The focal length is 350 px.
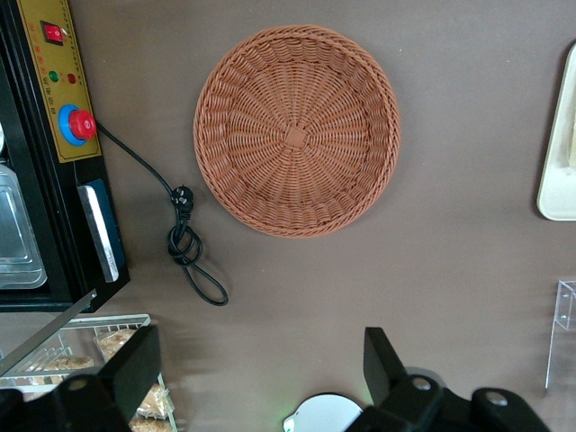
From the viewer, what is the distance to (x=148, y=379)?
0.138 metres

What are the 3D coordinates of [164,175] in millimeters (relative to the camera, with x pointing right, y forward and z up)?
(-210, 580, 76)

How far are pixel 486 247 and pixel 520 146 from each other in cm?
16.7

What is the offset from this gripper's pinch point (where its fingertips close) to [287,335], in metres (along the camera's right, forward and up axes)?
(0.007, 0.492, -0.162)

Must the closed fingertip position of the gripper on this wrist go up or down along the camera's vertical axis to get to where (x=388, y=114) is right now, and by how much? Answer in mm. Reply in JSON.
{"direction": "up", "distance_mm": 194}

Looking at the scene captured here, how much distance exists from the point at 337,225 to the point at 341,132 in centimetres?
13.8

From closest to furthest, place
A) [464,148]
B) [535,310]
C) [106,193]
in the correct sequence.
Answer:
[464,148]
[106,193]
[535,310]

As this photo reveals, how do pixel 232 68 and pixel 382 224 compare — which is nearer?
pixel 232 68

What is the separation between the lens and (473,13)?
474 millimetres

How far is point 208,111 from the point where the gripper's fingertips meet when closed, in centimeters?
41.0

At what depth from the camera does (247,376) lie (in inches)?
27.30

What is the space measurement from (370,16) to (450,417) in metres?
0.520

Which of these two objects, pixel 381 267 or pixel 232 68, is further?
pixel 381 267

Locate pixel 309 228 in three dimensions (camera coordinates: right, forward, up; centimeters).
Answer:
(2.8, 53.3, -1.1)

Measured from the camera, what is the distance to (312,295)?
62.6cm

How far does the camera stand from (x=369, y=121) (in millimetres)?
514

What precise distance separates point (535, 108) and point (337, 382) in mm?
575

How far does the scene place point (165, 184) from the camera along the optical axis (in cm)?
57.8

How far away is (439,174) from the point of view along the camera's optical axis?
0.542 meters

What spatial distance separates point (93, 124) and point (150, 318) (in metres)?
0.367

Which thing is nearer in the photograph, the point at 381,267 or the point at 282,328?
the point at 381,267

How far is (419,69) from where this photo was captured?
50.0 cm

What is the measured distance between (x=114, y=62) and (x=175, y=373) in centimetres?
58.2

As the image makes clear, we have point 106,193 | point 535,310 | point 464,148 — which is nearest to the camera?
point 464,148

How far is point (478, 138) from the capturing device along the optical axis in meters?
0.522

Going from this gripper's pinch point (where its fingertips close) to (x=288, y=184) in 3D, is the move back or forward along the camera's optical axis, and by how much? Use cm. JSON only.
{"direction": "forward", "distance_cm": 39.0}

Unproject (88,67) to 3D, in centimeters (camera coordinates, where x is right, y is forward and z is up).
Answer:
(-31.3, 53.8, 23.7)
